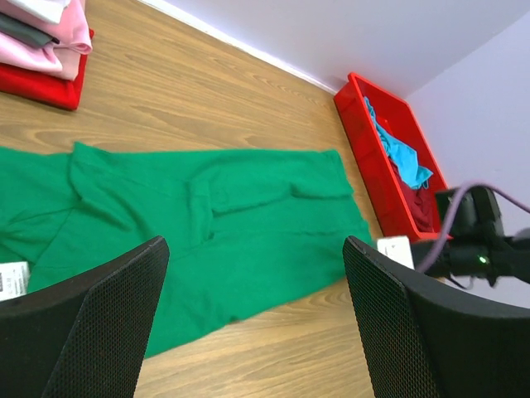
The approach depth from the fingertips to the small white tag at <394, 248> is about 142 millimeters.
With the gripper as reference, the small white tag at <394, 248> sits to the right.
